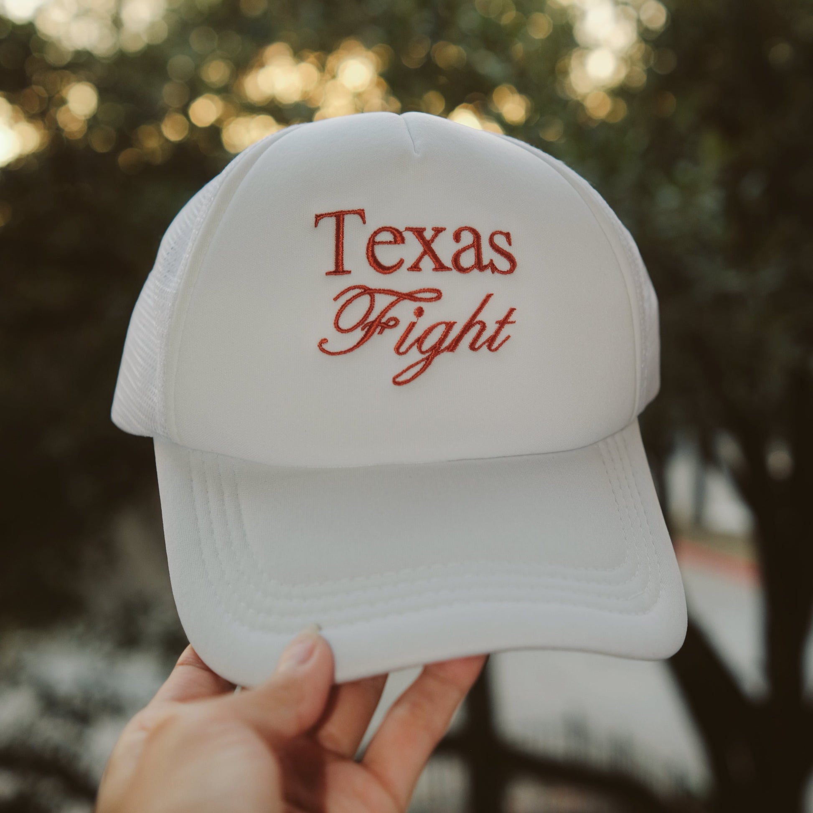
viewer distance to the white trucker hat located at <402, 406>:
28.2 centimeters.
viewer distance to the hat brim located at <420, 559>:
27.6 centimeters.
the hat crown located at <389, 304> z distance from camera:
27.9 centimeters.
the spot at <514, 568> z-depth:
27.5 centimeters.
